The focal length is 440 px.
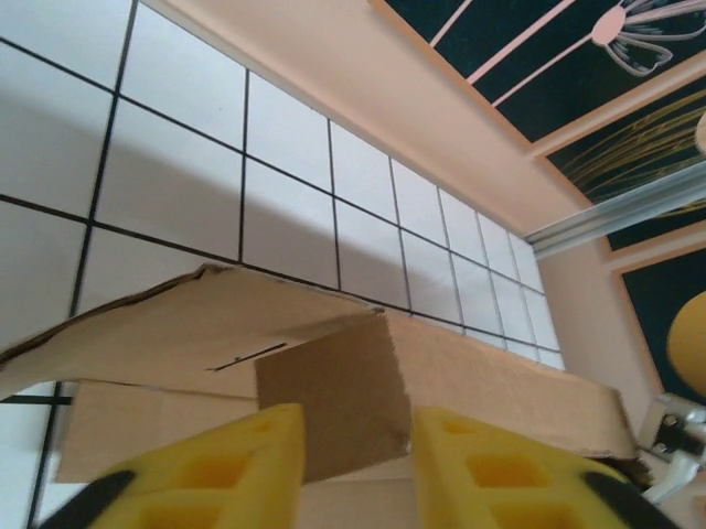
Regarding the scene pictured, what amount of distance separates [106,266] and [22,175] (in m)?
0.06

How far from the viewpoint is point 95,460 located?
21.3 cm

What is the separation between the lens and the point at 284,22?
0.40 metres

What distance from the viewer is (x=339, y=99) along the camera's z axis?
0.49 metres

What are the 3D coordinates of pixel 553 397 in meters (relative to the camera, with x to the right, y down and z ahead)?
(0.103, 0.067, 0.221)

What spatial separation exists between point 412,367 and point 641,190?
75.8cm

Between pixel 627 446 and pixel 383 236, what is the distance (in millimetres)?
275

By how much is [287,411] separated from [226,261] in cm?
23.8

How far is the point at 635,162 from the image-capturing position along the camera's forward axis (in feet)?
2.14

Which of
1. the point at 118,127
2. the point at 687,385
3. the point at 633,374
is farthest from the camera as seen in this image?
the point at 633,374

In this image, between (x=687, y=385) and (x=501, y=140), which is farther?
(x=687, y=385)

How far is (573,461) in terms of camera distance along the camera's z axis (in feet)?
0.22

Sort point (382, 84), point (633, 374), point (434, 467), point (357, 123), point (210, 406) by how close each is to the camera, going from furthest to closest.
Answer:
point (633, 374) → point (357, 123) → point (382, 84) → point (210, 406) → point (434, 467)

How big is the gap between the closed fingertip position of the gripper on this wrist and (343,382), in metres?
0.03

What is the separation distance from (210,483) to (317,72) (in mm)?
451

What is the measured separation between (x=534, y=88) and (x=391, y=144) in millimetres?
177

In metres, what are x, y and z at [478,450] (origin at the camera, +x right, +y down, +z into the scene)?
(0.021, 0.030, 0.072)

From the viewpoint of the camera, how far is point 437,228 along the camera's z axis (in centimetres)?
55.2

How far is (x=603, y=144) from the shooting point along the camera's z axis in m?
0.61

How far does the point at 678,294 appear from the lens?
0.68 m

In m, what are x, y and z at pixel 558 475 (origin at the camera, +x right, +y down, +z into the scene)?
(0.031, 0.031, 0.064)

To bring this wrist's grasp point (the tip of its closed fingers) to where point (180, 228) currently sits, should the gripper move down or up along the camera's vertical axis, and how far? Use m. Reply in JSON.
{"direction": "up", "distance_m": 0.060}

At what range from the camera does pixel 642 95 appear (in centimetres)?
52.7

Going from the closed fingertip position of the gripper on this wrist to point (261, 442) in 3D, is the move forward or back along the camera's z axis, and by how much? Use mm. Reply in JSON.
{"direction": "back", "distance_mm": 20}

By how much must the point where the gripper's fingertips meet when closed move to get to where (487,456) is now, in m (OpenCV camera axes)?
(0.021, -0.003, -0.022)

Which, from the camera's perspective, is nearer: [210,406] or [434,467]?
[434,467]

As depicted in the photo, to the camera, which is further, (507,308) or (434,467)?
(507,308)
